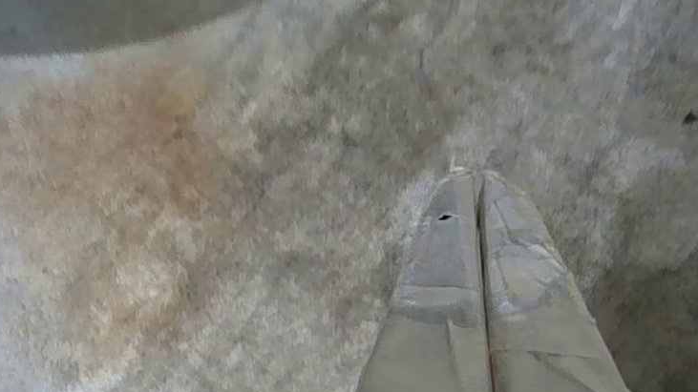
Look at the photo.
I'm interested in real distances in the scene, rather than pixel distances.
distance point (347, 261) to point (276, 48): 20.7cm.
distance between point (27, 326) and point (626, 17): 62.7cm.
point (212, 179) z distance from camera: 58.8cm.
point (276, 48) camera distance: 58.3cm.
